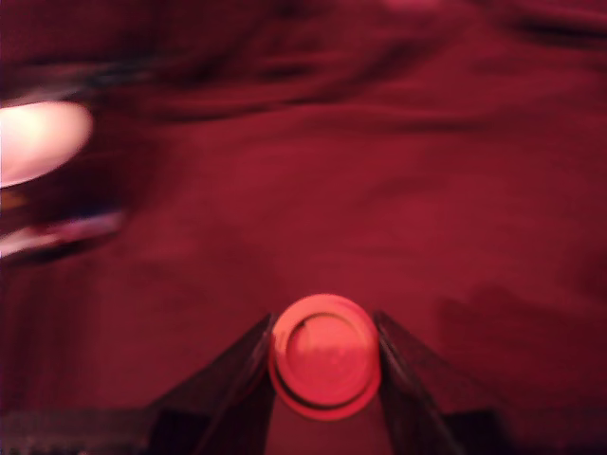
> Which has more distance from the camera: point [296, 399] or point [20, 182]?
Point [20, 182]
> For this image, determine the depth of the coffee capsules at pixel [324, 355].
11.0 cm
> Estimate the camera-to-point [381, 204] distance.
29.1 cm
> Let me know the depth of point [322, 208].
29.8 cm
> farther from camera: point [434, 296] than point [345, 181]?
No
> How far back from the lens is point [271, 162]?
33.4 cm
